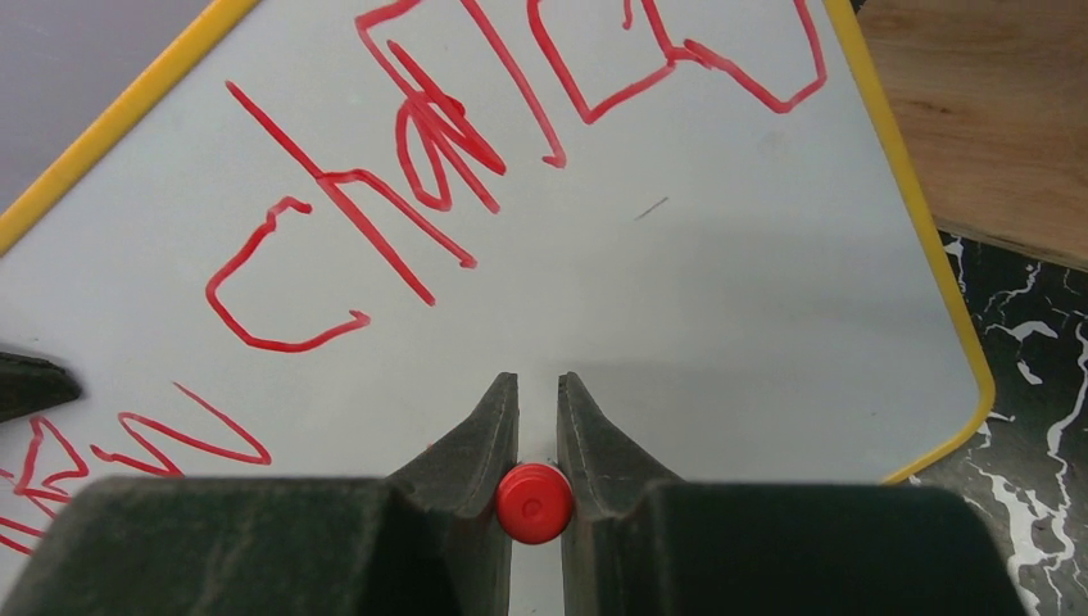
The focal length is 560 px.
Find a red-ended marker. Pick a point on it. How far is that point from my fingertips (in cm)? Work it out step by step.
Where the fingertips would meet: pixel (538, 385), depth ≈ 14.9 cm
Red-ended marker: pixel (534, 497), depth ≈ 9.1 cm
Ahead = object depth - fingertip depth = 9.1 - 14.9 = -5.8 cm
Right of the fingertips ≈ 0.0 cm
Down from the fingertips ≈ 1.1 cm
Distance = √(ahead² + right² + down²) = √((-5.8)² + 0.0² + 1.1²) = 5.9 cm
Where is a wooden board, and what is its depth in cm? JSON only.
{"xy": [980, 58], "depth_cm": 28.4}
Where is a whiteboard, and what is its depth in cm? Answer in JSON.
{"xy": [670, 243], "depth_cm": 17.1}
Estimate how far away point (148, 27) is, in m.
0.580
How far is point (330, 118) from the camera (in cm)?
14.3
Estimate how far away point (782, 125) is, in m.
0.159
